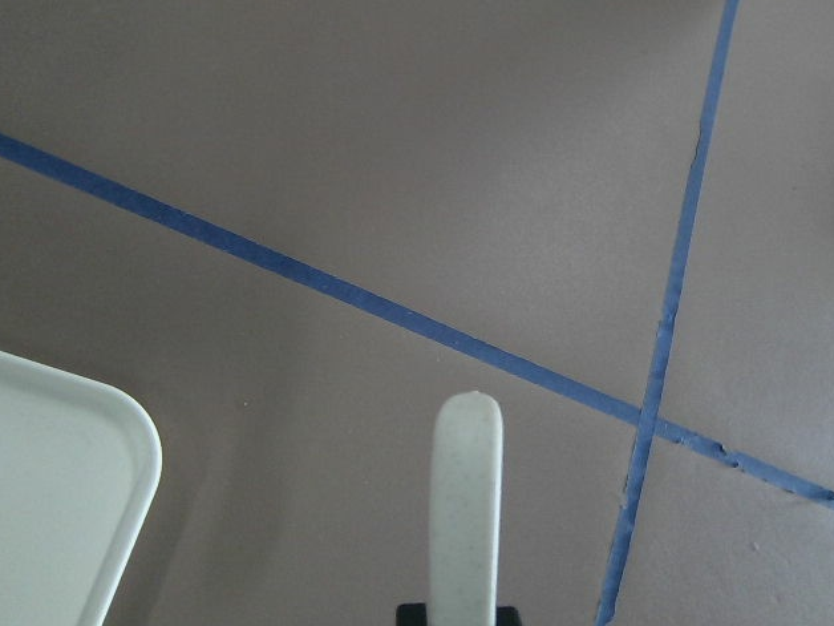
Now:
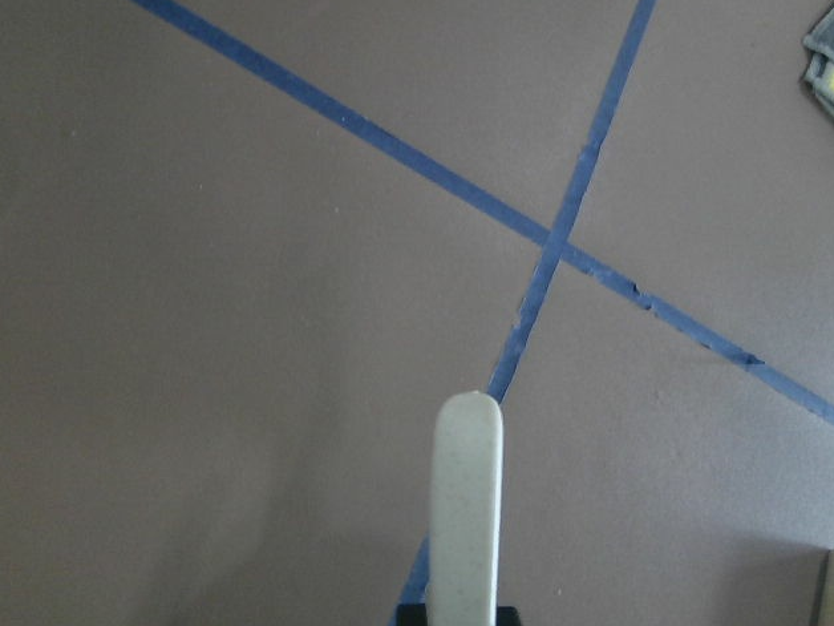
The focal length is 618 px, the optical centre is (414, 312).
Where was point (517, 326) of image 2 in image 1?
[625, 506]
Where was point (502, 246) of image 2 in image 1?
[602, 432]
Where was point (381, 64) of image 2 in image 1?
[480, 283]
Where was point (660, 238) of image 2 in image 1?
[737, 396]
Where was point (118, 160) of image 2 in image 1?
[278, 418]
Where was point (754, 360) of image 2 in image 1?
out of view
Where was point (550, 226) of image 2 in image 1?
[641, 405]
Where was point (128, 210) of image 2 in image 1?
[291, 463]
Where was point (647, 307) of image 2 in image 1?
[734, 465]
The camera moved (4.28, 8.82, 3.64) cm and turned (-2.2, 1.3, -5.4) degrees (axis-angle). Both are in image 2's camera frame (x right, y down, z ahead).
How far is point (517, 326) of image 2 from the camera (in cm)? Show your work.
Same point in image 1: (625, 506)
Lens distortion: small
Corrected for the turn = (625, 506) rotated by (2.2, -1.3, 5.4) degrees = (589, 497)
Shift in y = 497 - 326 = 171 px
Pixels from centre = 497 - 312 = 185 px
Depth = (focal length * move down - pixels from centre * move ahead) / shift = (618 * 8.82 - 185 * 3.64) / 171 = (5450.76 - 673.4) / 171 = 4777.36 / 171 = 27.9 cm
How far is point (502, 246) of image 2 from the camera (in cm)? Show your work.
Same point in image 1: (602, 432)
Lens distortion: small
Corrected for the turn = (602, 432) rotated by (2.2, -1.3, 5.4) degrees = (575, 423)
Shift in y = 423 - 246 = 177 px
Pixels from centre = 423 - 312 = 111 px
Depth = (focal length * move down - pixels from centre * move ahead) / shift = (618 * 8.82 - 111 * 3.64) / 177 = (5450.76 - 404.04) / 177 = 5046.72 / 177 = 28.5 cm
